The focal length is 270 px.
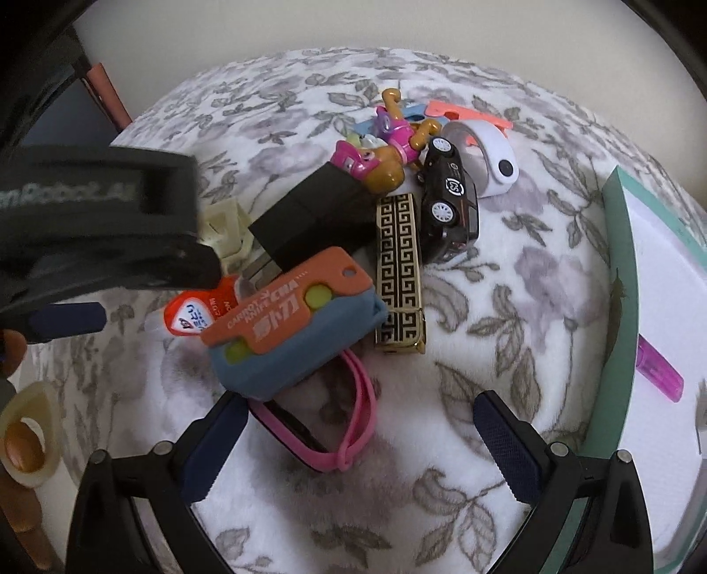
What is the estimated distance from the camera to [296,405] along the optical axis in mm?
117

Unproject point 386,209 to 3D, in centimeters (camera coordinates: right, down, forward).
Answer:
(1.4, -5.1, 12.9)

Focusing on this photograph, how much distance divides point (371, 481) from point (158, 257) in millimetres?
115

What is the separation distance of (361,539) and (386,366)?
0.084 m

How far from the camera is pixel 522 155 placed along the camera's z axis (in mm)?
161

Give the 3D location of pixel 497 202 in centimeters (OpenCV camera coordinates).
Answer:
(8.7, -6.9, 14.5)

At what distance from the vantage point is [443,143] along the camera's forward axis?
0.379 feet

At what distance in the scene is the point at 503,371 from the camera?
112 millimetres

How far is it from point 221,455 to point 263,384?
32 mm

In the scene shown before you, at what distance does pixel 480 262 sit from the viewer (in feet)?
0.433

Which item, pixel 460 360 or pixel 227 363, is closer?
pixel 227 363

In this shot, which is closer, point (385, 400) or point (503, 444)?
point (503, 444)

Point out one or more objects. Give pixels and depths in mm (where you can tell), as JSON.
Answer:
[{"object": "floral blanket", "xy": [464, 318], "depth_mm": 123}, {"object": "pink silicone band", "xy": [354, 425]}]

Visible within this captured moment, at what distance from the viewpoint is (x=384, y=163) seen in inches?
4.92

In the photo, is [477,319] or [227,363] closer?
[227,363]

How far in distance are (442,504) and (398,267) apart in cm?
10.9

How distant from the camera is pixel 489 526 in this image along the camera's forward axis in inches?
3.35

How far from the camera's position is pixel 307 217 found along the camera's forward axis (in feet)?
0.349
